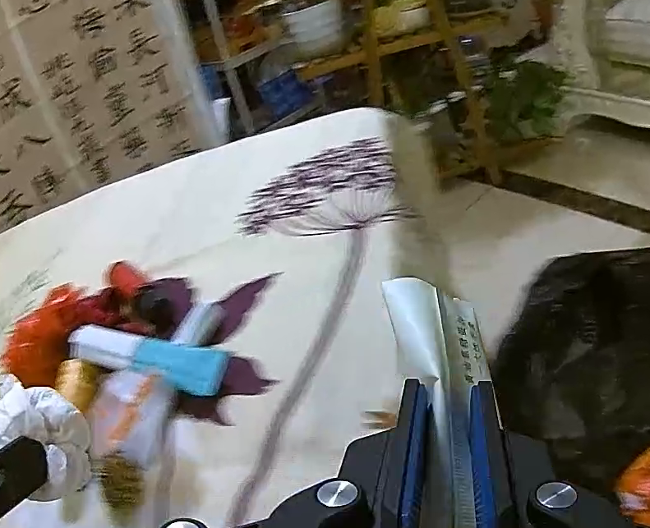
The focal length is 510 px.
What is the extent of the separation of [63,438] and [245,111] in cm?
133.8

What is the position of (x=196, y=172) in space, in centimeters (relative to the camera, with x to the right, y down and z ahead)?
(-12.2, -8.4, 46.0)

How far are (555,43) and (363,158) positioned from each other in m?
1.339

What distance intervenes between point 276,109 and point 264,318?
52.00 inches

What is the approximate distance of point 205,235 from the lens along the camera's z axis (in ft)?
1.166

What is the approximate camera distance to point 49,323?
0.871ft

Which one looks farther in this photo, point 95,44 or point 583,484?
point 95,44

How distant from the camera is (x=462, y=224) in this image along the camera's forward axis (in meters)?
1.306

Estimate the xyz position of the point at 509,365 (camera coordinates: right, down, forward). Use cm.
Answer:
(10.9, 6.1, 28.5)

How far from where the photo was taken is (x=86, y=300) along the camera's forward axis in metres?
0.286

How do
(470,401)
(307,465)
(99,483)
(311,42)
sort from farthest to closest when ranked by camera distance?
(311,42)
(99,483)
(307,465)
(470,401)

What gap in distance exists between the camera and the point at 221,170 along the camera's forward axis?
44.3 cm

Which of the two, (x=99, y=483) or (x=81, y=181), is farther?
(x=81, y=181)

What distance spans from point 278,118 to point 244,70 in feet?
0.595

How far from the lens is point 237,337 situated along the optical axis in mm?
256

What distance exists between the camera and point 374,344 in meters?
0.219

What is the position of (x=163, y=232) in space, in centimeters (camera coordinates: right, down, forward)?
(-12.8, -2.4, 38.4)

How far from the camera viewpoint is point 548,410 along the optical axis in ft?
0.942

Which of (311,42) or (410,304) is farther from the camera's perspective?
(311,42)

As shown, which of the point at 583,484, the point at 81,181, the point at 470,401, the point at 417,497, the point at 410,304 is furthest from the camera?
the point at 81,181

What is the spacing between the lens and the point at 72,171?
1.005 m

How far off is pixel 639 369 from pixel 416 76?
118.9 centimetres

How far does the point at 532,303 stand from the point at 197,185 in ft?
0.953
